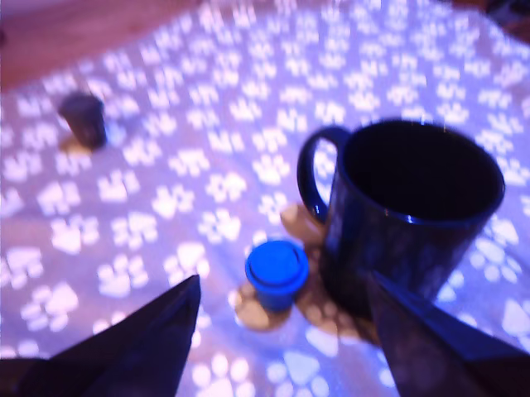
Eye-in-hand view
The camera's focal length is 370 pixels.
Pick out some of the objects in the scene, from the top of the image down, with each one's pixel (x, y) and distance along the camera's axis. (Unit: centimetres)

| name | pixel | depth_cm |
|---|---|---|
| black small cup | [83, 112] | 30.4 |
| black mug | [408, 200] | 25.1 |
| blue plastic cap | [277, 269] | 21.1 |

